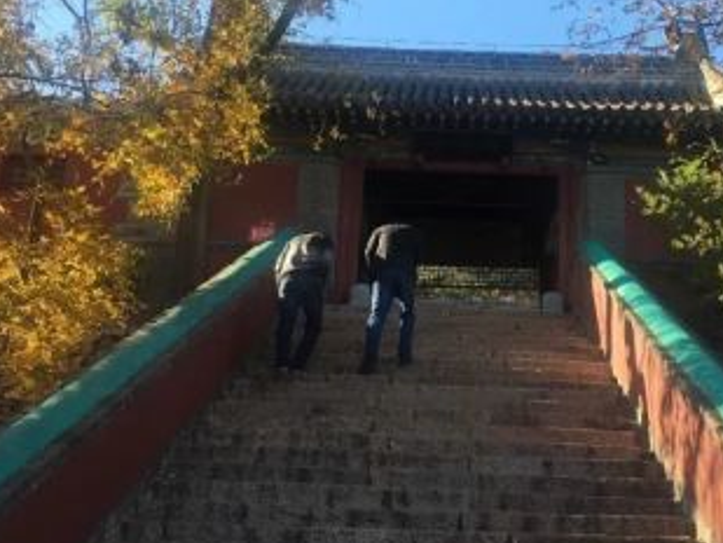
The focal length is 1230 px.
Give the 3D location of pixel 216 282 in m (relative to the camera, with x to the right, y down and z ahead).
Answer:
(-1.02, 0.07, 8.91)

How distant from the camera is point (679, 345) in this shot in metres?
6.83

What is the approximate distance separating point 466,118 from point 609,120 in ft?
5.18

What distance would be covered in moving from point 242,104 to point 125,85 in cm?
97

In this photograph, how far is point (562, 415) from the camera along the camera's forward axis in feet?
25.5

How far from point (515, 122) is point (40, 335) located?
21.0 ft

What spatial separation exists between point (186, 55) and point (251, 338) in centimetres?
220

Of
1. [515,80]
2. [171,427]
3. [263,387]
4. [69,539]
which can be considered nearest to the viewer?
[69,539]

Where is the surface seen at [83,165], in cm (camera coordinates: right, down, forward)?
(-325, -126, 1476)

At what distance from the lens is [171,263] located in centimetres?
1412

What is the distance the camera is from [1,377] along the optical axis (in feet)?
41.5

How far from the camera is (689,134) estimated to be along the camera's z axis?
13.4 metres

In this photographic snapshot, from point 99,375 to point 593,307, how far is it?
5.57 m

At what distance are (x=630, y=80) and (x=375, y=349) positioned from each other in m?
7.03

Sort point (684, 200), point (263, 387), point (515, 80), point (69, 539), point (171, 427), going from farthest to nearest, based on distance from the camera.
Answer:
point (515, 80)
point (684, 200)
point (263, 387)
point (171, 427)
point (69, 539)

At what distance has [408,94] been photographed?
13.9m

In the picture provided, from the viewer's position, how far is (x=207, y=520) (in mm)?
6094

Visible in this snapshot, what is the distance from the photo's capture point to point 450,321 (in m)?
11.4

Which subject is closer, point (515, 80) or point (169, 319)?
point (169, 319)

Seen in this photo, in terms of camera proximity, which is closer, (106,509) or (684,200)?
(106,509)

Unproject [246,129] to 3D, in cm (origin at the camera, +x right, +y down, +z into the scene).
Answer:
(-88, -110, 958)

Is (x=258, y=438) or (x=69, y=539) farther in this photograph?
(x=258, y=438)

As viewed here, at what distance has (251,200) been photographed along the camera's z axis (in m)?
14.5
